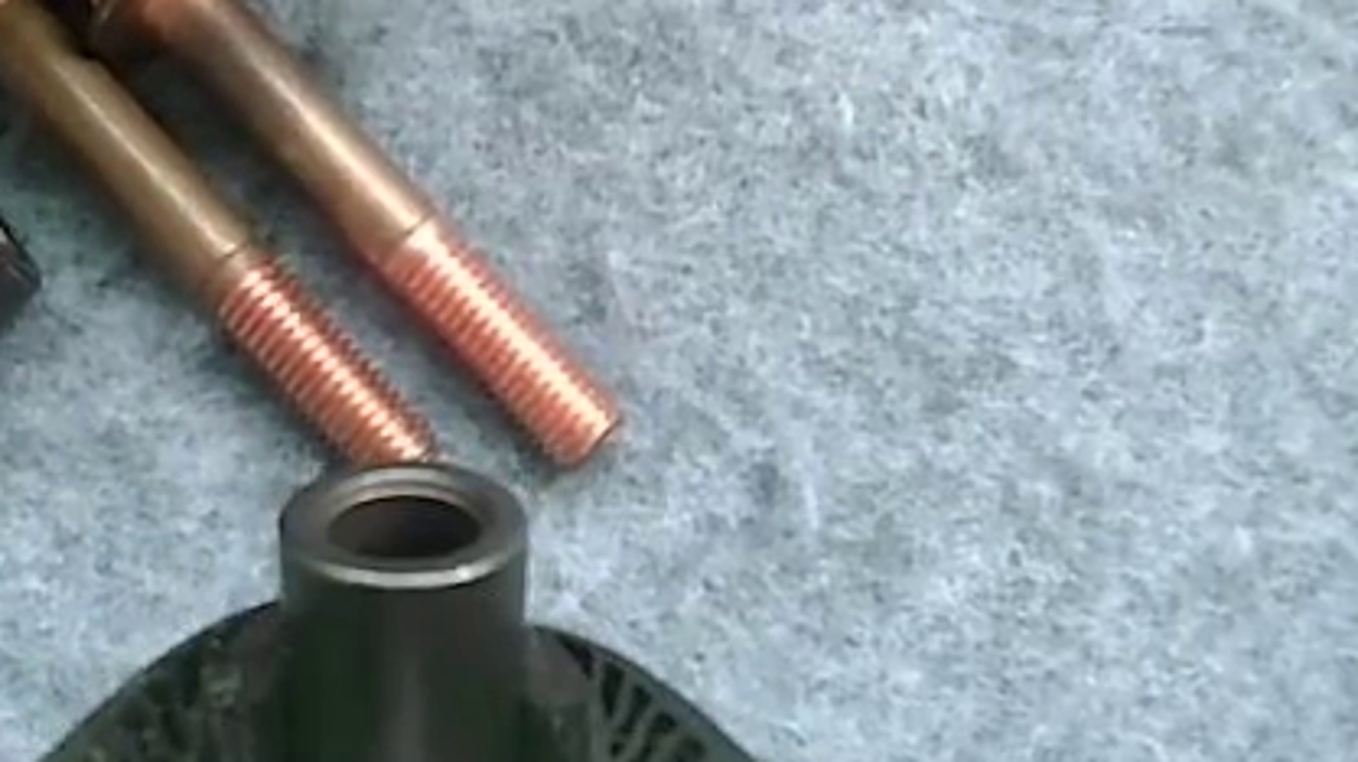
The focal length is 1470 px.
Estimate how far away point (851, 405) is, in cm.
15.8
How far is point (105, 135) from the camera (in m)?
0.152
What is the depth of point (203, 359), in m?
0.158
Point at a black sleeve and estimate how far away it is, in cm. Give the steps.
Pixel: (402, 620)
Edges: (298, 713), (522, 706)
Size in pixels = √((522 − 298)² + (713 − 706)²) = 224 px
Real size ≈ 1.7 cm
Depth = focal length × real size ÷ size in pixels = 1470 × 1.7 ÷ 224 = 11.2 cm
